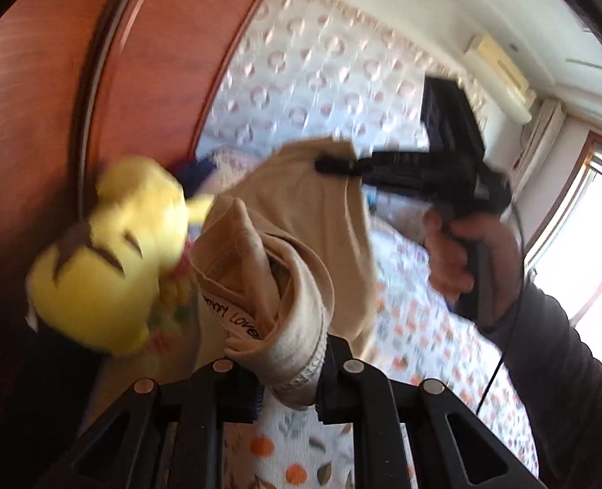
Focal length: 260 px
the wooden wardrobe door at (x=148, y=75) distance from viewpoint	17.5 inches
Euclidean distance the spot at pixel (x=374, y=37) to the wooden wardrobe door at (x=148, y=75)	67.6 inches
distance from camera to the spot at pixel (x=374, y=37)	55.7 inches
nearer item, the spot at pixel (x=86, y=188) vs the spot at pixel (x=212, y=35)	The spot at pixel (x=86, y=188)
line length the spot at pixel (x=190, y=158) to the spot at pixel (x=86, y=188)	19.0 inches
